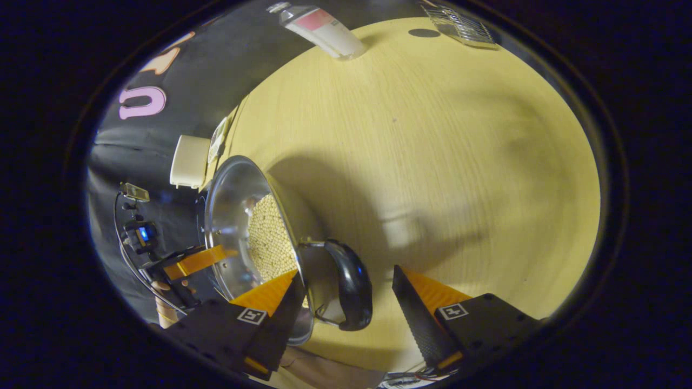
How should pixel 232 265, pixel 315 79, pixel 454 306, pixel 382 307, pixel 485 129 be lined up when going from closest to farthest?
pixel 454 306 < pixel 485 129 < pixel 382 307 < pixel 315 79 < pixel 232 265

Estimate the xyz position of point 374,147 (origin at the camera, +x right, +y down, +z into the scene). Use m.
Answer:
(0.028, -0.059, 0.167)

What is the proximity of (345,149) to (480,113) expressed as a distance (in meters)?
0.153

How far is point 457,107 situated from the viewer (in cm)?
12.1

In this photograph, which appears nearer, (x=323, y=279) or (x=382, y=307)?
(x=323, y=279)

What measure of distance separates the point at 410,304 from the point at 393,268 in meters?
0.049

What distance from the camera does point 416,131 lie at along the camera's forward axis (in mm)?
145

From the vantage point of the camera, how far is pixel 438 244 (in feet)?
0.432

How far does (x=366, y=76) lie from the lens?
0.571ft

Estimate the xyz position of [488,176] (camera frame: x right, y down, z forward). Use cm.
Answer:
(12.0, -2.1, 11.1)

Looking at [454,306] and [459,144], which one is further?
[459,144]

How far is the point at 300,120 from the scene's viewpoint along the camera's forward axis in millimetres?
229

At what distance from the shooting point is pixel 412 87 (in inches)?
5.67

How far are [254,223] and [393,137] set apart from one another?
268 mm

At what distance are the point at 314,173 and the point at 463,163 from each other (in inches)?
6.45

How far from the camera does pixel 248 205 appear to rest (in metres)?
0.270

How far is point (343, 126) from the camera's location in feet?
0.617
